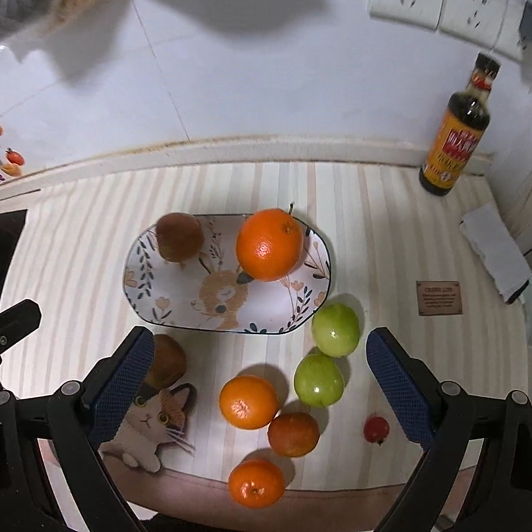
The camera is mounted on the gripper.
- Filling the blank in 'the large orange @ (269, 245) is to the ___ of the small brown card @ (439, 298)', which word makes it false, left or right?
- right
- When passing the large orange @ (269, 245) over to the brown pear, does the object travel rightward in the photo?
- no
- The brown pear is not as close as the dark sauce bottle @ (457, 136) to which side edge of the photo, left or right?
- right
